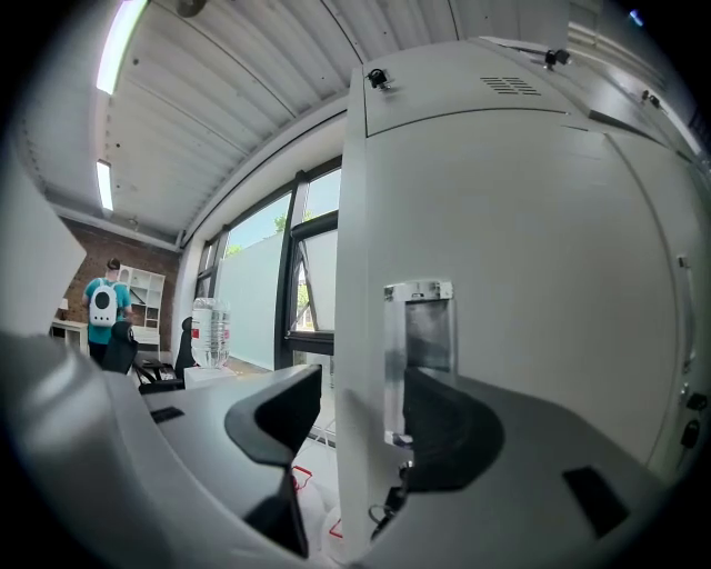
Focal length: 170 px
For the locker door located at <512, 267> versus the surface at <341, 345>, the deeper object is the surface at <341, 345>.
